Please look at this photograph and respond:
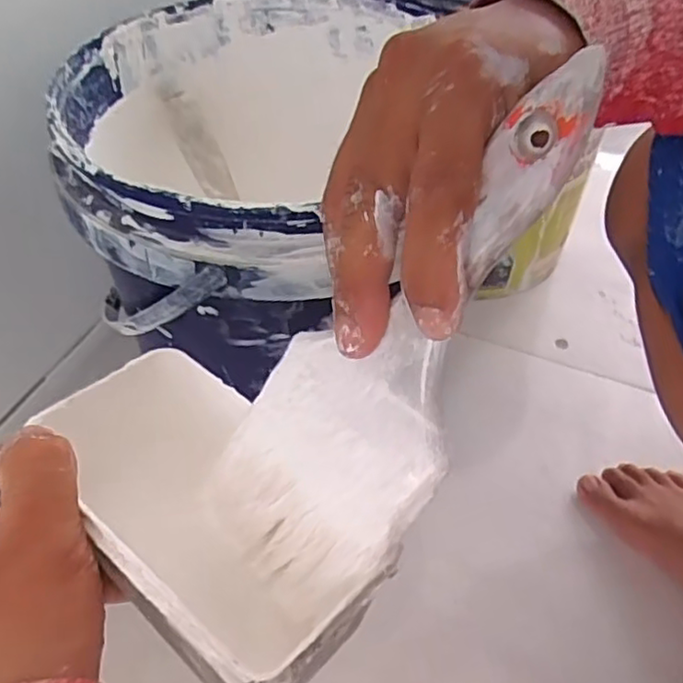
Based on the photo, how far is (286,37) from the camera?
56.9cm

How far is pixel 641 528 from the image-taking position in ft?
1.930

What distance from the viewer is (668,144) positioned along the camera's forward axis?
1.222 ft

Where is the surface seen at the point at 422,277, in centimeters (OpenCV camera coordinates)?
(2.4, -1.9, 20.2)

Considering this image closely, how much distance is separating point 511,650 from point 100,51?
1.877 ft

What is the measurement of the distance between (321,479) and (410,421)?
0.136ft

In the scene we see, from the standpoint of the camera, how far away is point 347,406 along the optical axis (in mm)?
235

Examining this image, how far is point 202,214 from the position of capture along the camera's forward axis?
1.156 ft

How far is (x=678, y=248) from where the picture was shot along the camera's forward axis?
372 millimetres

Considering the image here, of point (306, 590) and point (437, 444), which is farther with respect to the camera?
point (306, 590)

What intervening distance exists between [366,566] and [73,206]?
286 millimetres

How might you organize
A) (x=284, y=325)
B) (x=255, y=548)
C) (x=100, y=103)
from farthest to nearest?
(x=100, y=103)
(x=284, y=325)
(x=255, y=548)

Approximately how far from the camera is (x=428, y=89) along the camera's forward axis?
20.6cm

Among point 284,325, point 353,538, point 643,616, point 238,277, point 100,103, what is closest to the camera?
point 353,538

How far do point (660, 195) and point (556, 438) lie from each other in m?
0.386

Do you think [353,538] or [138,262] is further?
[138,262]

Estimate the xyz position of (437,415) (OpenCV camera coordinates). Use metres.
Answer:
(0.032, 0.025, 0.221)

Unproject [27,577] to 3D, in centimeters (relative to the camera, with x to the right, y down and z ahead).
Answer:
(-10.1, 7.6, 21.4)

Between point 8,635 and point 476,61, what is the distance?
0.227 m

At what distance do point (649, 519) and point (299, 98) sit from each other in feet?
1.595

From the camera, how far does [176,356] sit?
0.302m

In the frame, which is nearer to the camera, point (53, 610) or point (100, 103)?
point (53, 610)

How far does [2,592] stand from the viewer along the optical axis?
8.35 inches
